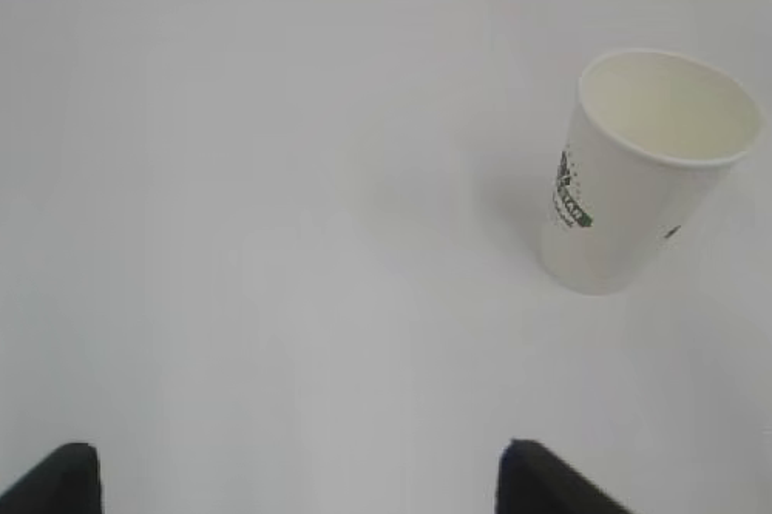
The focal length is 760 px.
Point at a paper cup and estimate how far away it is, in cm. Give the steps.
Position in the image: (661, 124)
Edge pixels: (573, 117), (689, 217)
Span in the image = sqrt((689 - 573)**2 + (217 - 117)**2) = 153 px
Actual span ~ 7.8 cm
Distance from the camera = focal length * actual span / span in the image = 760 * 7.8 / 153 = 38.7 cm
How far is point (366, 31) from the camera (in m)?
0.595
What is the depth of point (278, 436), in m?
0.380
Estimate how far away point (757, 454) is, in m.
0.384
